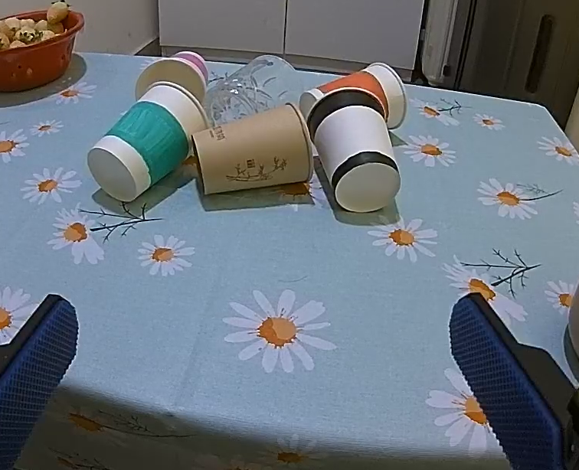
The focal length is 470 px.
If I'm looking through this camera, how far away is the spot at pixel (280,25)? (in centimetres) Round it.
164
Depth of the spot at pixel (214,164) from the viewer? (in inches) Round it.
14
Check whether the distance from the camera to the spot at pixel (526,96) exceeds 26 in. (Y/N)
Y
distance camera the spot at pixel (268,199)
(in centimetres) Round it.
39
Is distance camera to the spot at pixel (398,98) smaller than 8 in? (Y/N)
N
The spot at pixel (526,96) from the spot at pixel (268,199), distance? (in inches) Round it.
43
